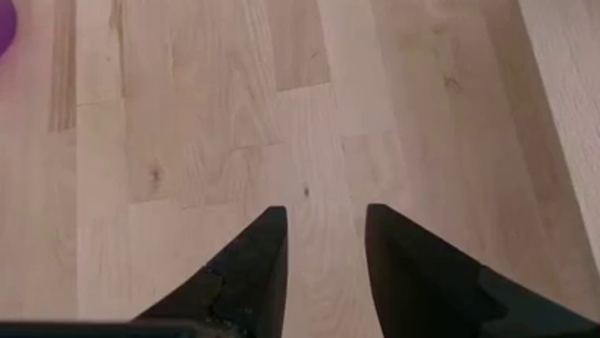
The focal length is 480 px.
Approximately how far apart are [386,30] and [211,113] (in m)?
0.17

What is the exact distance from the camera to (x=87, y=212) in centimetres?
40.2

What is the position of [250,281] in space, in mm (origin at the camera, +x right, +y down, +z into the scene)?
(-7, 16, 69)

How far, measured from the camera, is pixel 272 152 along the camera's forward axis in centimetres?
40.2

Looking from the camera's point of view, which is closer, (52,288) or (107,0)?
(52,288)

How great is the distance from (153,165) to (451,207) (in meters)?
0.25

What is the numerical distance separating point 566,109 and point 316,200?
0.20 metres

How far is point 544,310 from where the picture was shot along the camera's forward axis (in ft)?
0.21

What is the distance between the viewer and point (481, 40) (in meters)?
0.41

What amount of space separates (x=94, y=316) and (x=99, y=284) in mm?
25

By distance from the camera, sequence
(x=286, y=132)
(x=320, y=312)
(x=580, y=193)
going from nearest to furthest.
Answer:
(x=580, y=193) < (x=320, y=312) < (x=286, y=132)

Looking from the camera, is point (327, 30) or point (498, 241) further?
point (327, 30)

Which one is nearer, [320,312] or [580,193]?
[580,193]

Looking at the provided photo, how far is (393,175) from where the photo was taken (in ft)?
1.28

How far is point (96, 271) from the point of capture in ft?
1.28

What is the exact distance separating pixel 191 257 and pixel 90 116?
16.2 cm

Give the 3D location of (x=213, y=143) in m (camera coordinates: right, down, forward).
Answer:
(-0.075, -0.022, 0.408)

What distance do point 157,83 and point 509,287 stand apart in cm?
40.2

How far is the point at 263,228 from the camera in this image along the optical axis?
9.2 centimetres

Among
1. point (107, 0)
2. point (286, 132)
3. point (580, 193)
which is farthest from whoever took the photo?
point (107, 0)

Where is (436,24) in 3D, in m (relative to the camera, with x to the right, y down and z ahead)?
(0.120, -0.128, 0.418)

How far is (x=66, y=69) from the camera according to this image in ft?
1.43

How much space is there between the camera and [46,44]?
44.4 centimetres
